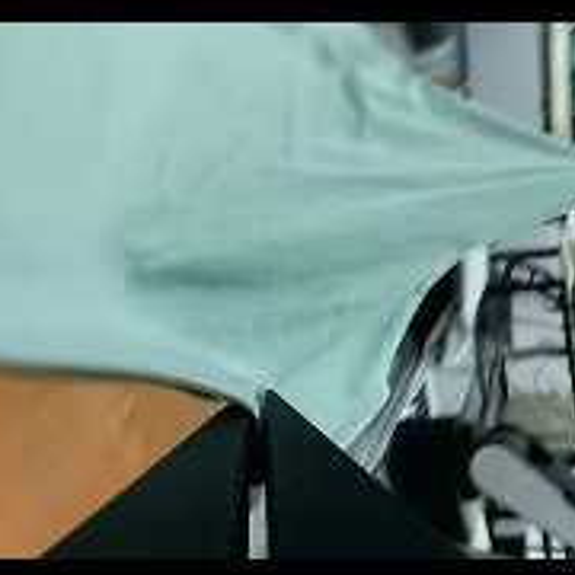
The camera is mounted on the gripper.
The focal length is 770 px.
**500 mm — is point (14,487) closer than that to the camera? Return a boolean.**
True

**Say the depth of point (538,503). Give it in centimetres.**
79.5

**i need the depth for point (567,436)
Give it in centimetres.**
417.2

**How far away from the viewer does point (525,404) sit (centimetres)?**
441.1

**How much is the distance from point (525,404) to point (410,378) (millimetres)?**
3679

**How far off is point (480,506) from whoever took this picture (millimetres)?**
851

